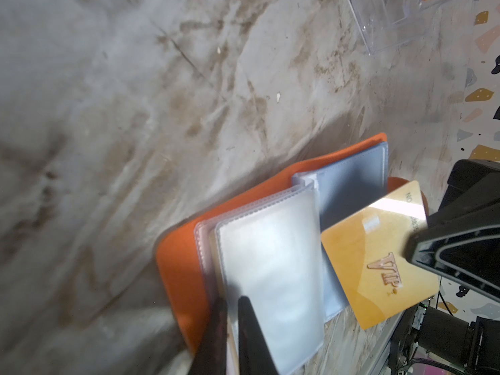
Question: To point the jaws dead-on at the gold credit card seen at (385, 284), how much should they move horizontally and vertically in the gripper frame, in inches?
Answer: Right by 3.7 in, then down by 0.9 in.

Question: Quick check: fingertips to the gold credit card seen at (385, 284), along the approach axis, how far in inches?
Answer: ~1.3 in.

